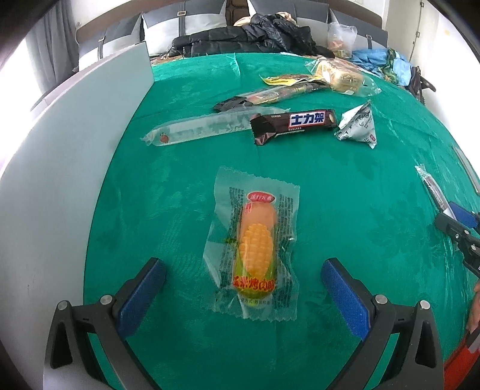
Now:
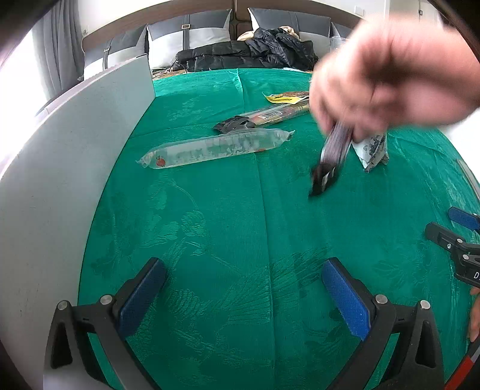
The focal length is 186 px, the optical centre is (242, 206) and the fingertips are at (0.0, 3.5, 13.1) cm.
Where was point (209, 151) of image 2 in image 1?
[209, 127]
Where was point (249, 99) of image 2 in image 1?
[247, 82]
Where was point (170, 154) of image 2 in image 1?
[173, 132]
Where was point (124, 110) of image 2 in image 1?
[123, 96]
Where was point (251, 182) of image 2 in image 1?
[249, 156]
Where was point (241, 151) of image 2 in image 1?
[240, 127]
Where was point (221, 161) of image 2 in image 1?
[220, 138]
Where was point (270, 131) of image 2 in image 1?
[266, 109]
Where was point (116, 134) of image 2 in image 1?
[116, 119]
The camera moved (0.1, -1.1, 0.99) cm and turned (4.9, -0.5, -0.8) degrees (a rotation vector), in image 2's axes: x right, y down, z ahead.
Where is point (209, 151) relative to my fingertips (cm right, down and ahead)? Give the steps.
In image 1: (209, 127)
Lens distortion: small
Corrected for the turn = (209, 127) rotated by (-4.9, 0.5, 0.8) degrees = (213, 145)
Disparity in y = 145 - 151 = -6 px, too small to triangulate
Depth ~ 16.7 cm
Right of the camera ~ -3.1 cm
Down from the camera ~ -5.2 cm
Offset = (right, down, depth) - fingertips = (-3.1, -5.2, 16.7) - (0.0, 3.5, 13.1) = (-3.1, -8.7, 3.6) cm
Between the fingers? no
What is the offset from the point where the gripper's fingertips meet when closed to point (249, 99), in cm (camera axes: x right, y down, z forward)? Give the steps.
In image 1: (247, 82)
Lens distortion: too large to triangulate
Depth ~ 26.3 cm
Right of the camera ~ 1.2 cm
Down from the camera ~ -17.2 cm
Offset = (right, down, depth) - fingertips = (1.2, -17.2, 26.3) - (0.0, 3.5, 13.1) = (1.2, -20.7, 13.2) cm
Between the fingers? no
